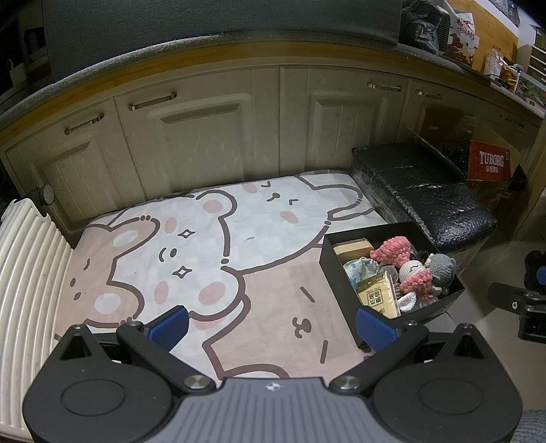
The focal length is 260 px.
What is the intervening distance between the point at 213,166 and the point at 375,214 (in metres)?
0.397

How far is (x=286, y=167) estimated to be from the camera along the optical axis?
2.074 ft

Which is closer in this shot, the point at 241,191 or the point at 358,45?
the point at 358,45

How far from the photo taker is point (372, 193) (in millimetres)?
564

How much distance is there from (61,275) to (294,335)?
0.528 m

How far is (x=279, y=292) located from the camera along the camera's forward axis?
41.1 cm

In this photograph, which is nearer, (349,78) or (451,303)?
(451,303)

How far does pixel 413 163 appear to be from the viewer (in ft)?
1.796

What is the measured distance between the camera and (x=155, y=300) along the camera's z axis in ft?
1.316

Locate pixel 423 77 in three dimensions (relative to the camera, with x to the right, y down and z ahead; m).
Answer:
(0.401, -0.456, 0.472)

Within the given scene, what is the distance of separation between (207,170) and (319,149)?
0.945ft

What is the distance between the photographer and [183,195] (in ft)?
1.927

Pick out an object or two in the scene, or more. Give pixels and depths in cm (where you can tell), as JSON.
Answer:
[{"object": "cartoon-bear mat", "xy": [204, 245], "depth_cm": 48.4}, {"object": "yellow tissue pack", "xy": [376, 296], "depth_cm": 33.5}, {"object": "white radiator", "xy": [27, 272]}, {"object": "black open box", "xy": [344, 283], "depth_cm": 36.0}, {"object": "black wrapped block", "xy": [423, 194], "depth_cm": 47.3}]

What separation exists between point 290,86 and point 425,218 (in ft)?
1.291

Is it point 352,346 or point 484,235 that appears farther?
point 484,235

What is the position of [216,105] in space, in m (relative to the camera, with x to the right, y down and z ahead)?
(-0.118, -0.303, 0.464)

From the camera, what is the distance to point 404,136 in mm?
630

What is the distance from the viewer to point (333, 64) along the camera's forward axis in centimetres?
43.2
